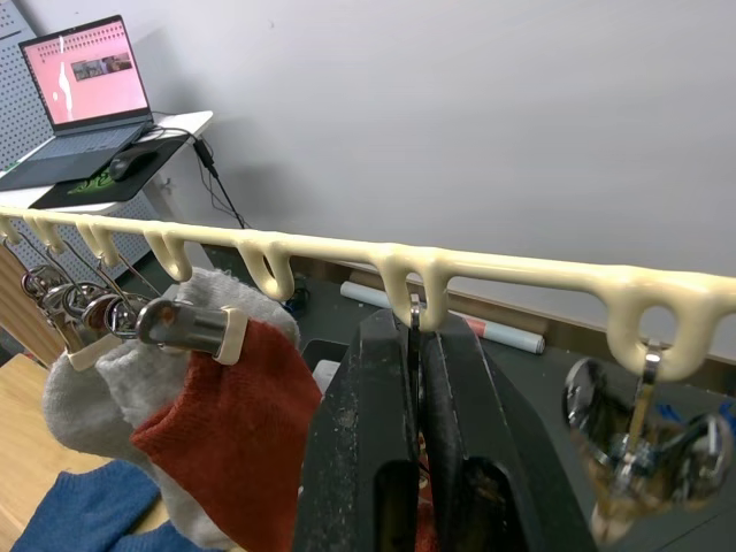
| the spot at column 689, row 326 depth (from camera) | 66 mm |
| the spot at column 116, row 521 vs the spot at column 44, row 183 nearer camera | the spot at column 116, row 521 |
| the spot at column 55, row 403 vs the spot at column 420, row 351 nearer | the spot at column 420, row 351 |
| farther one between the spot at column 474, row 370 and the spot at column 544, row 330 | the spot at column 544, row 330 |
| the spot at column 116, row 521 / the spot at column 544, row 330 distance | 975 mm |
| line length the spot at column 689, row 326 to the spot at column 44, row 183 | 1192 mm |
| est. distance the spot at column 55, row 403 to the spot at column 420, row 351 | 158 mm |
